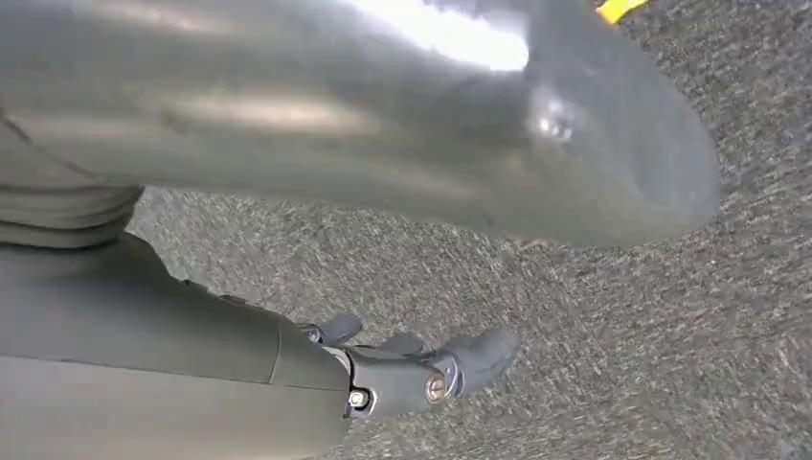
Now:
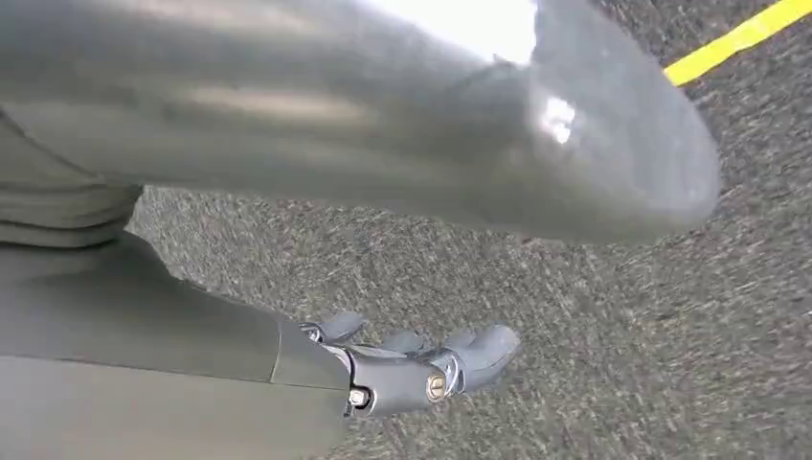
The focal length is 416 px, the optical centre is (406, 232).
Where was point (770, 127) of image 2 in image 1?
out of view
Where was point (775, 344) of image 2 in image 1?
out of view
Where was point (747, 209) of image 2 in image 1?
out of view
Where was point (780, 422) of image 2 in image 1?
out of view
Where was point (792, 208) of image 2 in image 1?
out of view
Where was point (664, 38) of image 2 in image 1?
out of view
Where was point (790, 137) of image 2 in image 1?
out of view
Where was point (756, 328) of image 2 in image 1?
out of view
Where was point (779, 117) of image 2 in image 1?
out of view
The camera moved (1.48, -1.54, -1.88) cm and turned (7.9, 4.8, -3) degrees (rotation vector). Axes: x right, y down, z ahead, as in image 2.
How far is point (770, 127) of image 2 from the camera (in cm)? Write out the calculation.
Match in image 1: out of view, so can't triangulate
Depth ≈ 53.1 cm
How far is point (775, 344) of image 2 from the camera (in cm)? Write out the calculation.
Match in image 1: out of view, so can't triangulate
Depth ≈ 55.9 cm
